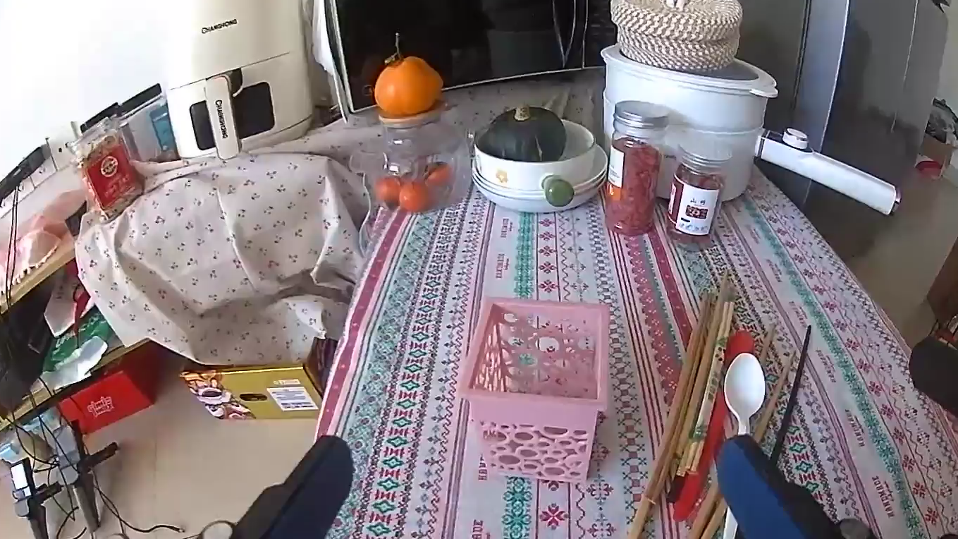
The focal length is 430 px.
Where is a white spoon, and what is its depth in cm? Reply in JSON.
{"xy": [746, 384], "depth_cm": 31.1}
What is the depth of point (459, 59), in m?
0.534
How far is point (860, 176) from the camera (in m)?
0.411
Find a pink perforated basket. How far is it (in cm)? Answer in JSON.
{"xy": [534, 367], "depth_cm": 30.0}
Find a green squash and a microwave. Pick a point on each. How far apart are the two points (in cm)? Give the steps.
Green squash: pixel (526, 132), depth: about 47.5 cm
Microwave: pixel (490, 1), depth: about 49.2 cm
Gap across the image: about 23.4 cm
Depth gap = 49.2 - 47.5 = 1.7 cm
Distance = sqrt(gap across the image^2 + depth gap^2) = sqrt(23.4^2 + 1.7^2) = 23.5 cm
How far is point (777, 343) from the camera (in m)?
0.366
